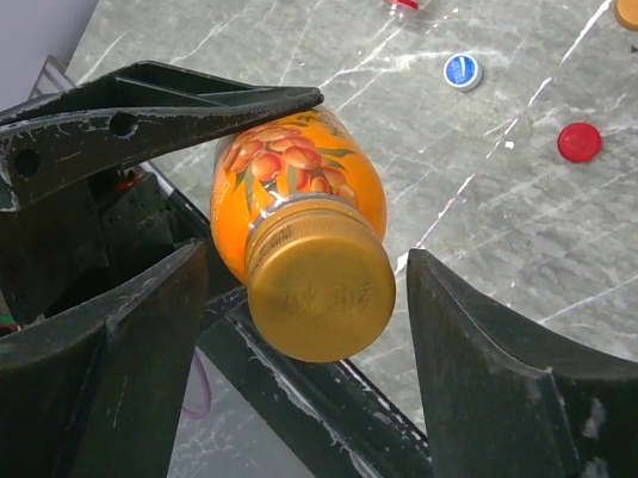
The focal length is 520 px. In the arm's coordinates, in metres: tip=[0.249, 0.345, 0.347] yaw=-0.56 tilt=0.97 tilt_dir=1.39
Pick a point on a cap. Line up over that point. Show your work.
Cap: at (322, 293)
Where the gripper would land: (304, 254)
Offset right in the image ≈ 0.011 m
Offset up in the image ≈ -0.010 m
Image right, in the arm's axes = (cos(yaw), sin(yaw)) = (cos(-0.56), sin(-0.56)) = (0.847, -0.531)
Image up, in the arm's axes = (-sin(yaw), cos(yaw)) = (0.531, 0.847)
Move = offset right * image right + offset up * image up = 0.011 * (0.847, -0.531) + (-0.010) * (0.531, 0.847) = (0.004, -0.014) m
Goal = tip + move = (0.249, 0.345) + (0.004, -0.014) = (0.253, 0.331) m
Distance to move = sqrt(0.004^2 + (-0.014)^2) = 0.015 m
Lined up to begin with (within 0.02 m)? 0.015 < 0.02, so yes
